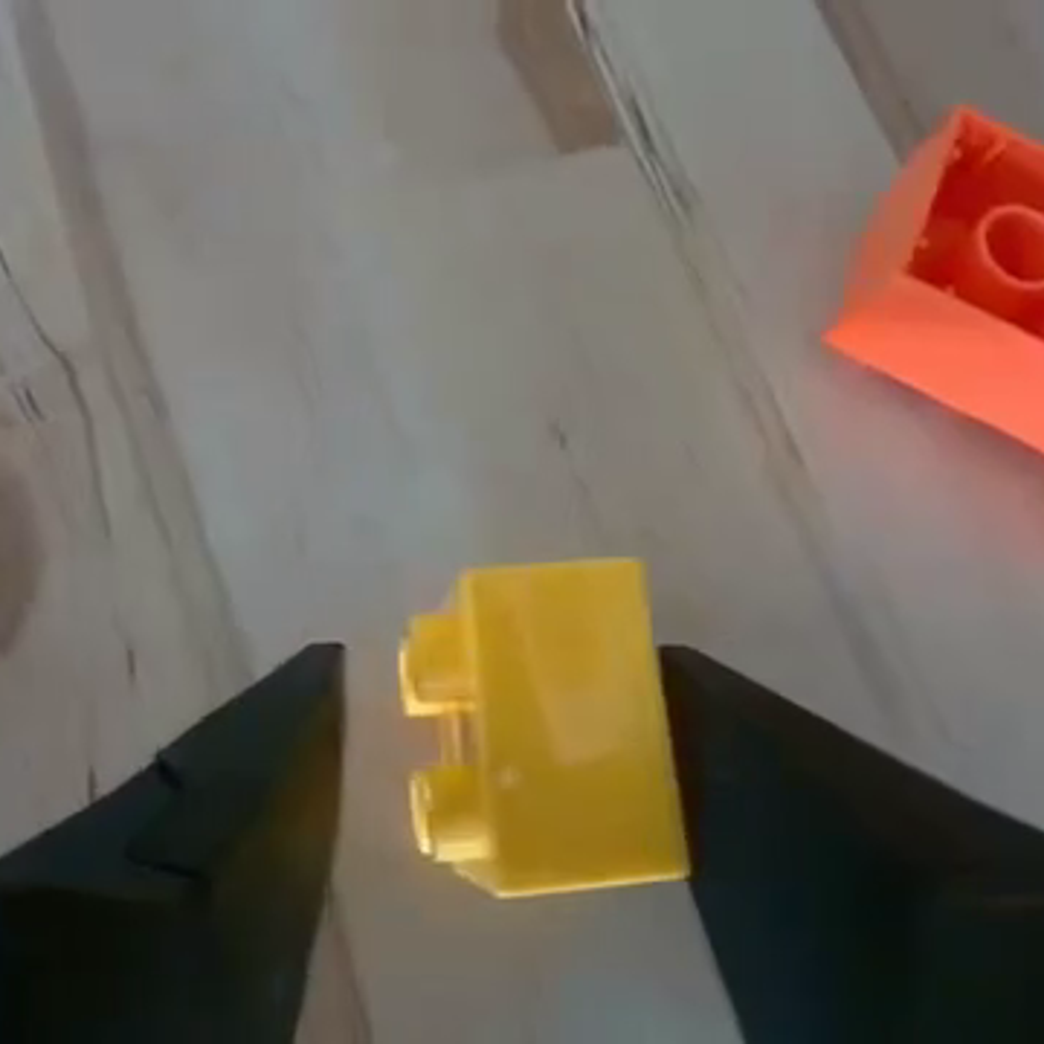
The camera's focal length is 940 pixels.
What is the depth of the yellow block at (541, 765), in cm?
9.2
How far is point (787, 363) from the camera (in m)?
0.143
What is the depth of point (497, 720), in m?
0.092
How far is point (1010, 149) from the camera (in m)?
0.127
